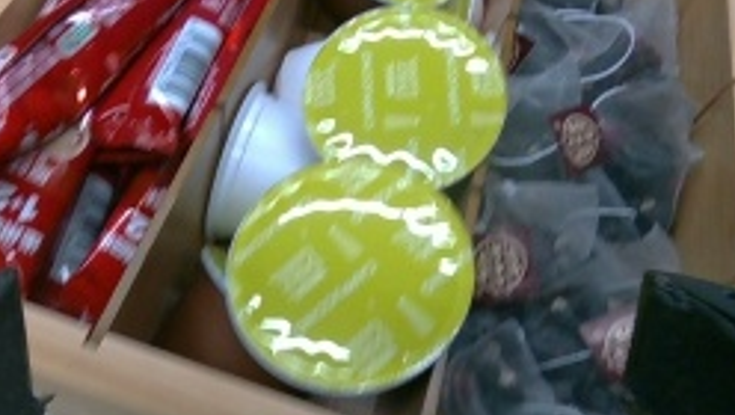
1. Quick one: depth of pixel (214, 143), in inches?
Approximately 6.7 inches.
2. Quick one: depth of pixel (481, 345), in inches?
Approximately 6.9 inches.
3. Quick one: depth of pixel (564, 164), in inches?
Approximately 7.9 inches.
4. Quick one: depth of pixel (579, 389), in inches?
Approximately 6.8 inches.
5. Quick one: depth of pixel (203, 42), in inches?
Approximately 7.2 inches.
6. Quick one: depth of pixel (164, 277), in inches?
Approximately 6.0 inches.
